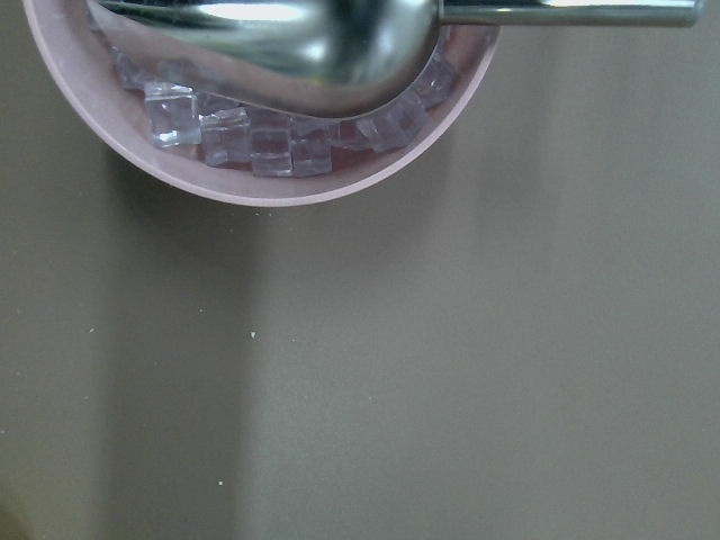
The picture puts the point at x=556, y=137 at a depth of 12.5 in.
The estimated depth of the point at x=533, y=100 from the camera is 12.4 in.
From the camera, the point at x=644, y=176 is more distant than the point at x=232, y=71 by 3.9 in.
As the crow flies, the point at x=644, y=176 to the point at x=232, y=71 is 9.9 in.
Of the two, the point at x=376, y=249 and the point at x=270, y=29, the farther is the point at x=376, y=249.
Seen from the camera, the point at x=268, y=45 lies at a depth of 8.3 in.
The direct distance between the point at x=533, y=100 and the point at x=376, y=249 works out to 5.2 in.
